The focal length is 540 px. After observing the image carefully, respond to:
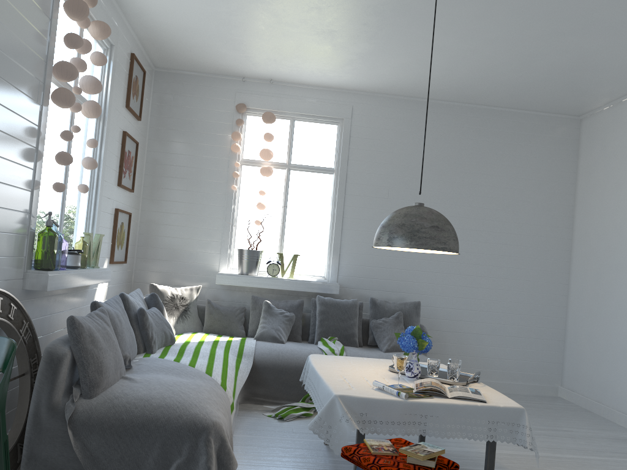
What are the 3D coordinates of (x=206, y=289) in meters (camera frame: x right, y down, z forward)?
(-1.33, 0.56, 6.73)

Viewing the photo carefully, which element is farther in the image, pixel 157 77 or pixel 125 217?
pixel 157 77

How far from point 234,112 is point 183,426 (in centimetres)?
453

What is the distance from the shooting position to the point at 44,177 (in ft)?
13.1

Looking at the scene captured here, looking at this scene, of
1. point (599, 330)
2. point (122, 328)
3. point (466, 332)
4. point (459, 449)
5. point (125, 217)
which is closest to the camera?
point (122, 328)

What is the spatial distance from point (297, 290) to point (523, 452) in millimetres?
3012

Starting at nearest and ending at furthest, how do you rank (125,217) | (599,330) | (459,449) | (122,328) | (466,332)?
(122,328) → (459,449) → (125,217) → (599,330) → (466,332)

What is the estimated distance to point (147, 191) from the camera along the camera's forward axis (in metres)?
6.70

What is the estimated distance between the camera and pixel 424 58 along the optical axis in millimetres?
5683

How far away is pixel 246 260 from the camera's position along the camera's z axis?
6.53 metres

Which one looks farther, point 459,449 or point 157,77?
point 157,77

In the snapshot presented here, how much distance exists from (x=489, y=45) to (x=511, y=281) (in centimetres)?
314

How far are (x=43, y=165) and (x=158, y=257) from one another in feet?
9.25

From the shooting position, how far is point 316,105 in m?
6.89

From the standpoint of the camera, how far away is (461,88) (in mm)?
6492

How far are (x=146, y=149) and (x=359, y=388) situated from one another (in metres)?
4.61

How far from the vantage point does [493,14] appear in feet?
15.1

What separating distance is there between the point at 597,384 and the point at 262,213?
4478 mm

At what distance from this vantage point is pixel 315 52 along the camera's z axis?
5780 millimetres

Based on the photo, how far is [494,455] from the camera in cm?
312

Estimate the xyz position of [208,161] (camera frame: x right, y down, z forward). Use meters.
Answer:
(-1.31, -1.04, 6.77)

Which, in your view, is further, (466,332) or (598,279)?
(466,332)

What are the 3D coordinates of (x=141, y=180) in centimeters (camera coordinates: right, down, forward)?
(-211, -79, 666)
